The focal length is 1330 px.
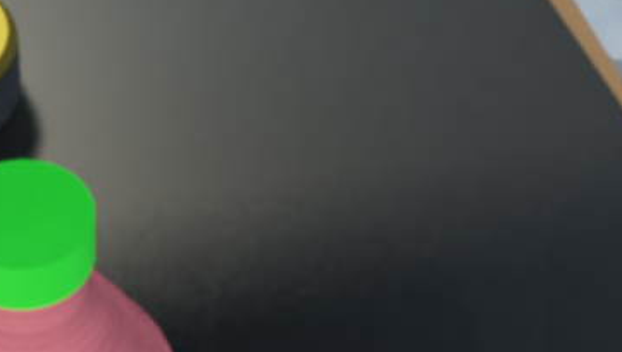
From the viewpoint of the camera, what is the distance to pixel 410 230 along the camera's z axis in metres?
0.541

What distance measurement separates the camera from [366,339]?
0.501 m

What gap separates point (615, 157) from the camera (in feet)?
1.917

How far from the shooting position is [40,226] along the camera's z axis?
0.876 ft

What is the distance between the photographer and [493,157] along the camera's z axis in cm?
57.6

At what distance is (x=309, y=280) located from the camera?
0.517 meters

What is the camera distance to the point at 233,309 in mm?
503

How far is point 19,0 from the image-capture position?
61.1cm
